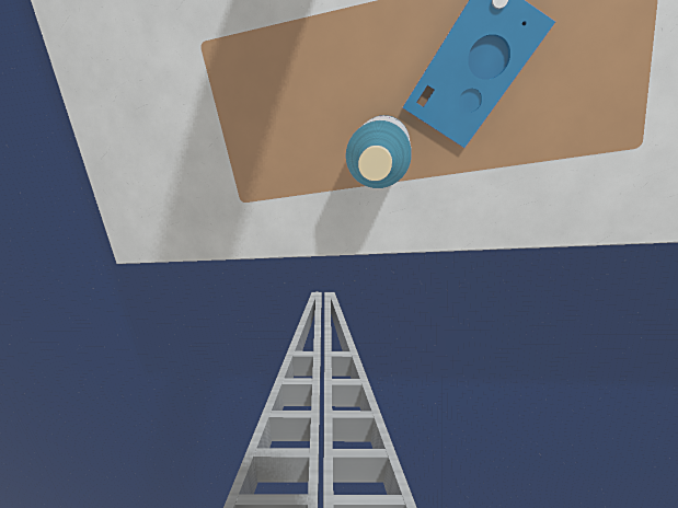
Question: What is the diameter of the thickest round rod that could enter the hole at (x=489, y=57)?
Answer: Approximately 2 inches

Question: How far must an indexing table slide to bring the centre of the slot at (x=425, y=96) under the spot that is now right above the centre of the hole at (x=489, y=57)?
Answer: Approximately 3 inches

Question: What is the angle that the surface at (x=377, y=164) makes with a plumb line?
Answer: Approximately 90°

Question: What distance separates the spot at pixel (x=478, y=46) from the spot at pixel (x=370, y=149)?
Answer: Approximately 9 inches

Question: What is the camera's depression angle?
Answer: Approximately 67°

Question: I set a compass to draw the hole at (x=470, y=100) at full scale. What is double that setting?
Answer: Approximately 1 inch

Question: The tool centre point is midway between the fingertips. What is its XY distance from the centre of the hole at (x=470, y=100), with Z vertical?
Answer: Approximately 4 inches

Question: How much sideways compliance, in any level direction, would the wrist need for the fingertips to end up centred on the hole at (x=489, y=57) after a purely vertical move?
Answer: Approximately 6 inches

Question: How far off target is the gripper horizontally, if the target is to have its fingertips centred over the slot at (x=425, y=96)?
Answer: Approximately 3 inches

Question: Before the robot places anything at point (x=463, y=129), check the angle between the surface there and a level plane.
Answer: Approximately 0°

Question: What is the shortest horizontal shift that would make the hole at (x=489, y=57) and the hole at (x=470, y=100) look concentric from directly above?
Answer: Approximately 2 inches

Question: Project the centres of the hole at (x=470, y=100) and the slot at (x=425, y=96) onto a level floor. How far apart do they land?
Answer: Approximately 2 inches

